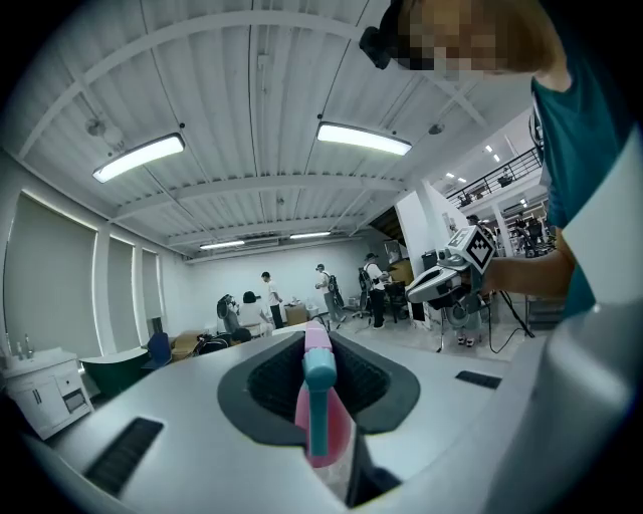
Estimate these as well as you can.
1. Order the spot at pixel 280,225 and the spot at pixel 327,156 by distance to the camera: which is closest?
the spot at pixel 327,156
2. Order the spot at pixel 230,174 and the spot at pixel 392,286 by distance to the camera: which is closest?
the spot at pixel 230,174
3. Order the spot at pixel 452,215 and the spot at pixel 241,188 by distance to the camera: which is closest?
the spot at pixel 241,188
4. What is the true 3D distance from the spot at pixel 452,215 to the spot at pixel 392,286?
3.42 metres
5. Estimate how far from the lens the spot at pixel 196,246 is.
4.03 metres
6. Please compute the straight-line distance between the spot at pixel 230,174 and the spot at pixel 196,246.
3.49 metres
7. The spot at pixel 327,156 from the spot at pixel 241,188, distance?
1.35 metres
